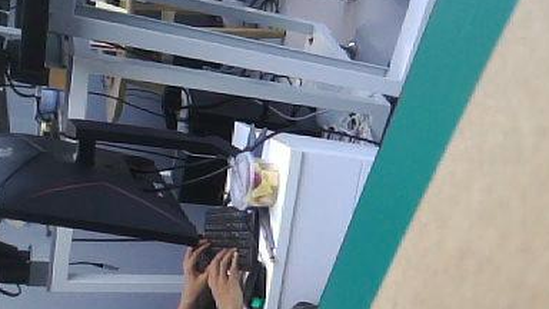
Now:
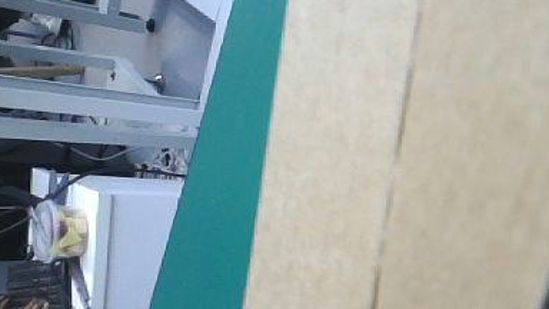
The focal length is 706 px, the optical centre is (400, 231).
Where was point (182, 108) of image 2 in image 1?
[371, 74]
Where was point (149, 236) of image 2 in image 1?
[330, 196]
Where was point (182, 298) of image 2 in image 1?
[369, 260]
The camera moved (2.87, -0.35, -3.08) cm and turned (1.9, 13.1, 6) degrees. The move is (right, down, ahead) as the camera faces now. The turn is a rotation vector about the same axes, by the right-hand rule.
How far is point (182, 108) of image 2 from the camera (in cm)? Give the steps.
Same point in image 1: (371, 74)
Lens distortion: small
Without the rotation = (371, 74) rotated by (-1.9, -13.1, -6) degrees = (190, 105)
Disparity in x = 190 − 182 = 8 px, too small to triangulate
Depth by eye ≈ 182.6 cm
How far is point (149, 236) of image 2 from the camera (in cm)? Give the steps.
Same point in image 1: (330, 196)
Lens distortion: small
Without the rotation = (330, 196) rotated by (-1.9, -13.1, -6) degrees = (158, 235)
Disparity in x = 158 − 149 = 9 px, too small to triangulate
Depth by eye ≈ 171.0 cm
